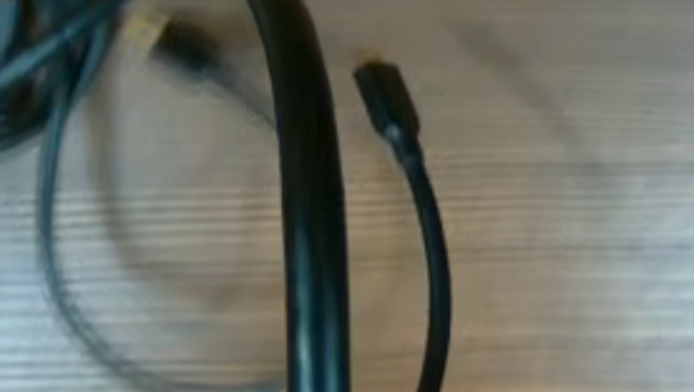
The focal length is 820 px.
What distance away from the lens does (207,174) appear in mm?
287

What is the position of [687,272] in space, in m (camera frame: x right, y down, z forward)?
(0.125, 0.028, 0.306)

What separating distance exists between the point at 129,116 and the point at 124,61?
2.0 centimetres

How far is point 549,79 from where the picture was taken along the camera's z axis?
27.1 centimetres

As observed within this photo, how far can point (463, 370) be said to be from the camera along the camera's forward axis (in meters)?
0.326

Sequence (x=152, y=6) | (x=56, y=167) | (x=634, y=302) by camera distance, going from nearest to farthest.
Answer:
(x=152, y=6) → (x=56, y=167) → (x=634, y=302)

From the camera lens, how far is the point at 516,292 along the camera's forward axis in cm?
30.9

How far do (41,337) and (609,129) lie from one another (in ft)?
0.748

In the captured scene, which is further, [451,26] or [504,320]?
[504,320]

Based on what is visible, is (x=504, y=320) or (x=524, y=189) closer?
(x=524, y=189)

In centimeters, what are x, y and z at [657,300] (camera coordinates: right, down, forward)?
(11.6, 3.9, 31.1)

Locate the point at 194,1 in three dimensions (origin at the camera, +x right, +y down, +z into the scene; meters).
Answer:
(-0.049, -0.063, 0.258)

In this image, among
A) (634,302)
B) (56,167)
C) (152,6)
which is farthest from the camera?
(634,302)

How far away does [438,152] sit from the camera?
28.3cm

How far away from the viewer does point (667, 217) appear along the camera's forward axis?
0.294m

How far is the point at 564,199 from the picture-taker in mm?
291

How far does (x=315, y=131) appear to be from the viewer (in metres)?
0.082

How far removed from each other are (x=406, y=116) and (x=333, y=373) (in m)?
0.200

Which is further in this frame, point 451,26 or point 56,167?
point 56,167

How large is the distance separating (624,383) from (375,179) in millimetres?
134

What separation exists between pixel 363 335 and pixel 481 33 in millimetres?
124

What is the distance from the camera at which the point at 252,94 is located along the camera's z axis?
0.896 feet

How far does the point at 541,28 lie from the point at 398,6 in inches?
1.84
